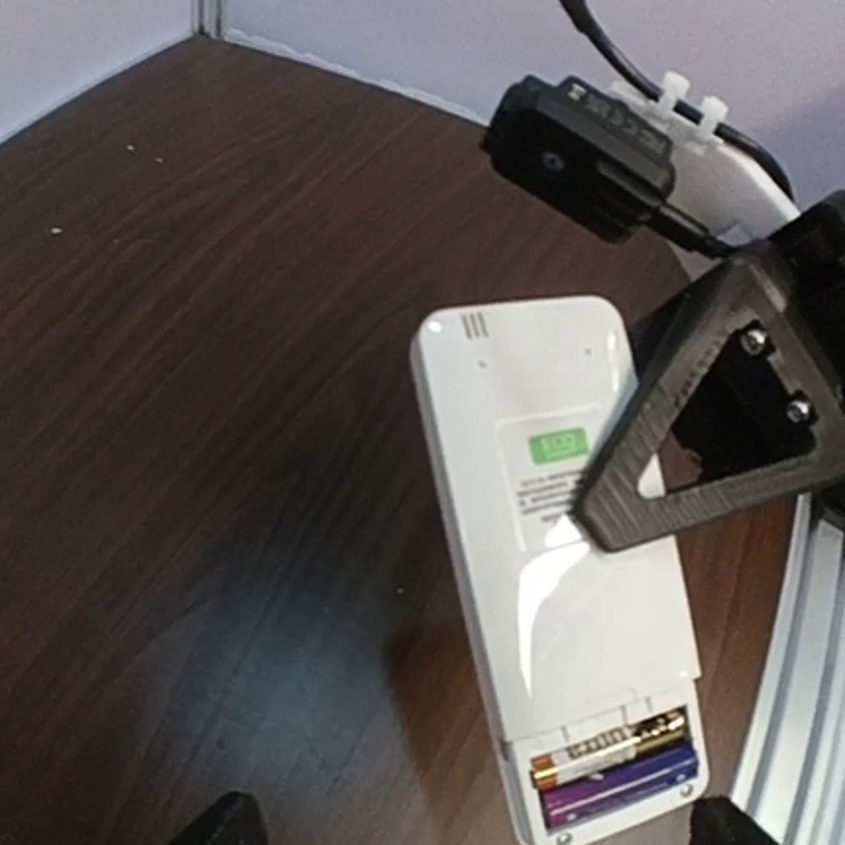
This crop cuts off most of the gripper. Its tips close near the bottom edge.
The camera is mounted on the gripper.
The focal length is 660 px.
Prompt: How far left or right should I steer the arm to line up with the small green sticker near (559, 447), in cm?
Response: Right 1.9 centimetres.

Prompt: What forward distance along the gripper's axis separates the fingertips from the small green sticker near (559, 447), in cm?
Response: 8.3 centimetres.

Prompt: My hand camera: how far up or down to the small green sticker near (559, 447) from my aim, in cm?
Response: Up 3.3 centimetres.

